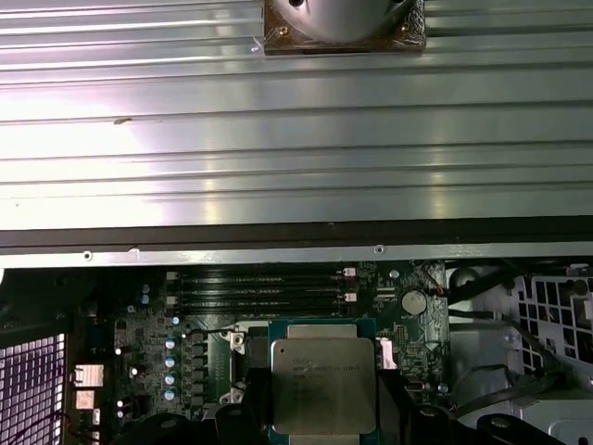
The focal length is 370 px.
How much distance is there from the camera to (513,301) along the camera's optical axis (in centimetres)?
32.0

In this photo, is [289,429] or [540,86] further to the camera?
[540,86]

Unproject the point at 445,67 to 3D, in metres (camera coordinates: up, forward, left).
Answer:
(0.156, 0.354, -0.146)

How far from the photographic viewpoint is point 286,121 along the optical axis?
1.168 feet

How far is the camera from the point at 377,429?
0.151 metres

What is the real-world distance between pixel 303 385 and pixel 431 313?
190 millimetres

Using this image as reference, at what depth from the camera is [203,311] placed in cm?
31.4

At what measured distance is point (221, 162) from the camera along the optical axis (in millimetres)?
355

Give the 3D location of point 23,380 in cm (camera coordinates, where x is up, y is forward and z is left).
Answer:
(-10.0, 23.9, 17.9)

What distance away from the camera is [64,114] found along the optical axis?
0.367 m

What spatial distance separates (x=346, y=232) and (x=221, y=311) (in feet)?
0.598

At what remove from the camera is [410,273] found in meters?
0.314

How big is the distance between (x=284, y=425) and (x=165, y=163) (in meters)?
0.279

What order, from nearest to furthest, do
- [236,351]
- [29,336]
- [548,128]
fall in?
1. [29,336]
2. [236,351]
3. [548,128]

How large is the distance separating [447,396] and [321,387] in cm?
19.8

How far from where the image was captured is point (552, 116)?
34.5 cm

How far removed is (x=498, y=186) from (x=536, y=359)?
0.501ft

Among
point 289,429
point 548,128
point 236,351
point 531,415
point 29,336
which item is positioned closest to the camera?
point 289,429

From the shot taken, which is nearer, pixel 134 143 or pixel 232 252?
pixel 232 252

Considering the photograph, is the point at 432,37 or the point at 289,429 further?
the point at 432,37

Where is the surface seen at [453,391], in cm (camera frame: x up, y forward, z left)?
(-13.7, 30.4, -13.2)

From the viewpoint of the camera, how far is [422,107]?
0.351 m

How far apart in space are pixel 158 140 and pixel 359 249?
0.269 metres
